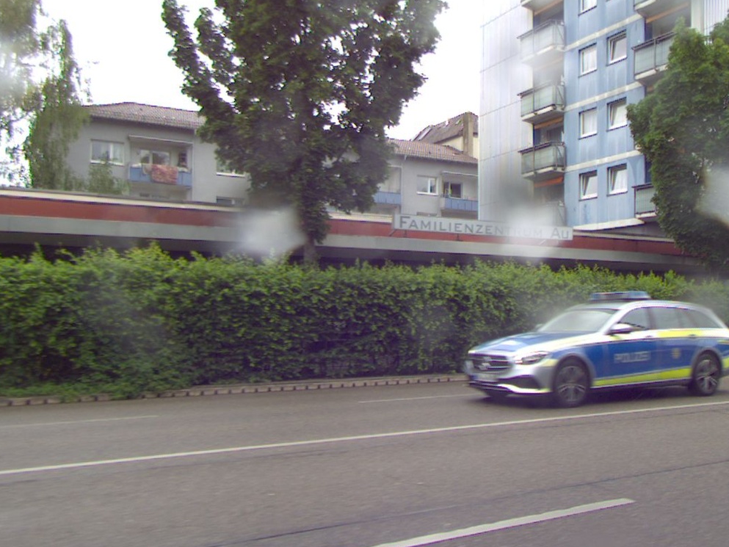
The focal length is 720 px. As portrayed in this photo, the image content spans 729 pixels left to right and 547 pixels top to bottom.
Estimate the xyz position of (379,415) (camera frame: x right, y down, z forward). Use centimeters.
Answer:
(20, 169, 894)

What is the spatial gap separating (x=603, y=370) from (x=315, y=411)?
170 inches

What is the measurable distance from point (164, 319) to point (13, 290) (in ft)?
8.00

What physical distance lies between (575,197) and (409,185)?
2312cm

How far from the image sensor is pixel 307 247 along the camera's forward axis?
1596cm

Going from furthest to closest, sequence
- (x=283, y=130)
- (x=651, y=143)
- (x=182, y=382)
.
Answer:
(x=651, y=143) → (x=283, y=130) → (x=182, y=382)

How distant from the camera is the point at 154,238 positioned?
1651cm

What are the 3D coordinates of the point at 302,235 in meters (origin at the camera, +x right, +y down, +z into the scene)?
(-1.34, -0.80, 15.96)

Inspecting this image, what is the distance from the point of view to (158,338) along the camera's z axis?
13199 millimetres

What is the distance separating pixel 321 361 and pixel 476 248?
20.5 feet

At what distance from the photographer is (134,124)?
150ft

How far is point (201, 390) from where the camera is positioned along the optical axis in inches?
511

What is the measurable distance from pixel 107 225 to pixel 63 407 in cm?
553

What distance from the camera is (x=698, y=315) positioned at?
11446mm

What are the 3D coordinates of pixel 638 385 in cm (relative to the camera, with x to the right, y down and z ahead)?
(478, 186, 1233)

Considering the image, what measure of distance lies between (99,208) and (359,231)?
6141 mm

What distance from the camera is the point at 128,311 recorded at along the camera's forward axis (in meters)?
13.2

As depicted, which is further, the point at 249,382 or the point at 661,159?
the point at 661,159

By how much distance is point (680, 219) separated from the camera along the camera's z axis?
76.2 feet

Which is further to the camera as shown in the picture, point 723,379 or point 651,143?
point 651,143

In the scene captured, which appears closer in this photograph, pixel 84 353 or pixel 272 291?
pixel 84 353

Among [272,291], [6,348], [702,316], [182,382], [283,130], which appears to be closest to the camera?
[702,316]

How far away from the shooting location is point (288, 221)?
16839 millimetres
